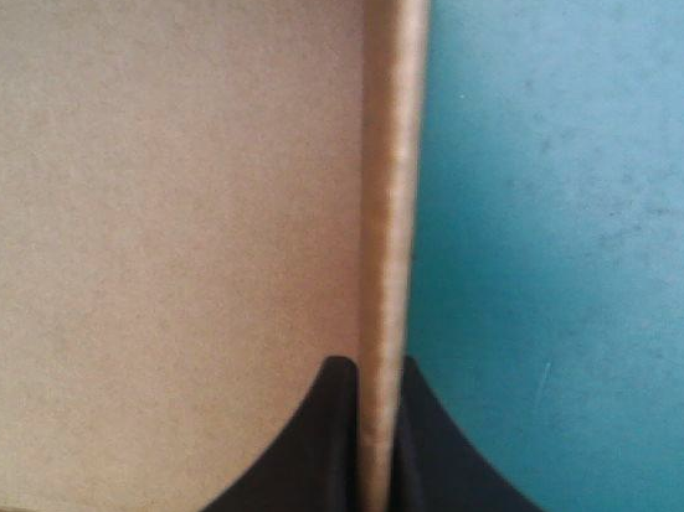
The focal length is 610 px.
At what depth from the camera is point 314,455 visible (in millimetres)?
84

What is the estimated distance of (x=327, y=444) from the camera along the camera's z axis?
87mm

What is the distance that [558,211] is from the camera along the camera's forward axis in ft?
0.548

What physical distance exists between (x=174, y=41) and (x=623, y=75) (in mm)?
120

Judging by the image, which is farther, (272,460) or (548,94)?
(548,94)

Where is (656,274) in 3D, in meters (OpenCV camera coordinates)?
(0.085, 0.005, 0.165)

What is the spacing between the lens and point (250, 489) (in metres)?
0.076

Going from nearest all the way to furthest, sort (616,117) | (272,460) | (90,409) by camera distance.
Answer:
(272,460) → (616,117) → (90,409)

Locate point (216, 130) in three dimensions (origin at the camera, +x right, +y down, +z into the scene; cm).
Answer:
(-3.5, -3.5, 17.1)

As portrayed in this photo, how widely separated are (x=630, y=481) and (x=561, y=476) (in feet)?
0.061

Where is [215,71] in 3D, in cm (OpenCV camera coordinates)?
(-3.4, -5.0, 16.7)

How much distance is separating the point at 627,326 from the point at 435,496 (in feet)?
0.383

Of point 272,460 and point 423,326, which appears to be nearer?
point 272,460

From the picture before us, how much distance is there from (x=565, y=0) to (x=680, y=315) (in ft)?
0.295

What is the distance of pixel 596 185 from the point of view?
16.4cm

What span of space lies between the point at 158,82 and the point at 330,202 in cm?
5.8

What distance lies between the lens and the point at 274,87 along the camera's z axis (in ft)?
0.544

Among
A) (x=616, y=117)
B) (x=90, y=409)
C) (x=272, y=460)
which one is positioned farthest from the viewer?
(x=90, y=409)

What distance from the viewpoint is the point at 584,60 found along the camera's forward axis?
0.522ft

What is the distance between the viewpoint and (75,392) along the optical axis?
0.198 meters

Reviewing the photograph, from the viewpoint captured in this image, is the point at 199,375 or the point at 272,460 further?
the point at 199,375

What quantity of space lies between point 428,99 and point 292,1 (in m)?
0.045

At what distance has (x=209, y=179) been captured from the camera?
174 millimetres
